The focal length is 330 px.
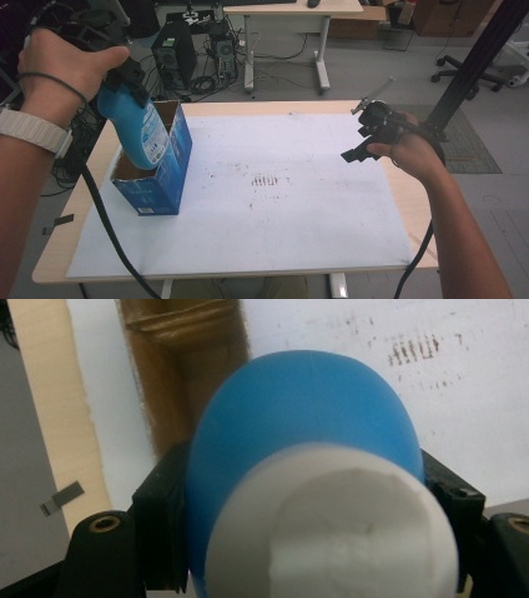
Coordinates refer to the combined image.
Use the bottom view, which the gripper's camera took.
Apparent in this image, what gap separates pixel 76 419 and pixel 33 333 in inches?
5.33

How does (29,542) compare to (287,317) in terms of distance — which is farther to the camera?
(29,542)

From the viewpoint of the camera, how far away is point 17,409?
109.9 cm

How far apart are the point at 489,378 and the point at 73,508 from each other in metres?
0.62

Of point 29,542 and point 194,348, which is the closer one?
point 194,348

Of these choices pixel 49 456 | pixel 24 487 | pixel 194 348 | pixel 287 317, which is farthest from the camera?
pixel 24 487

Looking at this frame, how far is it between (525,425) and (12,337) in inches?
55.76

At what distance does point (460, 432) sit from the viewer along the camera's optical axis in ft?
1.49

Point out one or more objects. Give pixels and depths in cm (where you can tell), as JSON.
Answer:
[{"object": "bottle", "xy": [303, 429]}, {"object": "box", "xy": [184, 341], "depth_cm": 36.0}]

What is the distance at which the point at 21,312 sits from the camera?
1.465ft

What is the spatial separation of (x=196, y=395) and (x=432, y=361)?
32.8 centimetres

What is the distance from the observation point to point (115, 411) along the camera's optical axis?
17.57 inches

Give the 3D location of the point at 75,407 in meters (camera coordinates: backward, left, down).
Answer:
(-0.455, 0.269, -0.059)

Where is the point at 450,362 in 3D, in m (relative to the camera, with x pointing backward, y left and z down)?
(-0.444, -0.257, -0.119)

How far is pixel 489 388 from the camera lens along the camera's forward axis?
0.45 metres

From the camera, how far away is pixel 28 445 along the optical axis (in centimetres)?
110.8

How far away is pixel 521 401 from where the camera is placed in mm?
451

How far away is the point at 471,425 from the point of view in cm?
45.3
